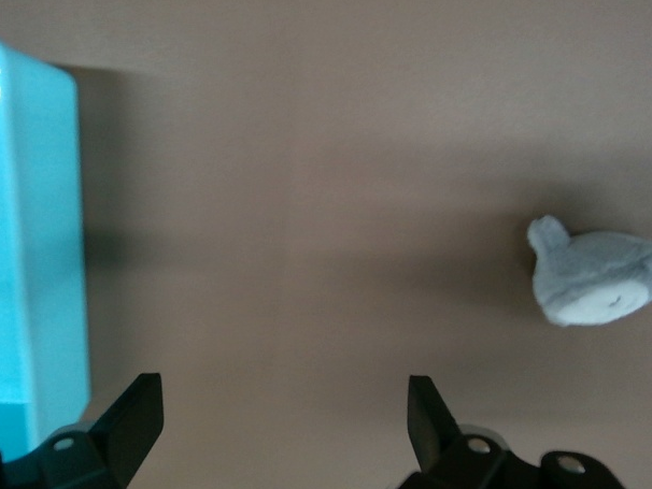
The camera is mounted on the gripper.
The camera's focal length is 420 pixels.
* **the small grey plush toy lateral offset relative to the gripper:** Right: 24 cm
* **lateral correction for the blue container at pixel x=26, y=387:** Left
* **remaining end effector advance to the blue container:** 11 cm
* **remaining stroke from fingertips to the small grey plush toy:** 17 cm
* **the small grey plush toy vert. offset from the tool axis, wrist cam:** Up: 2 cm
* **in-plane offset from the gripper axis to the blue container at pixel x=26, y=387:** Left: 18 cm, down: 5 cm
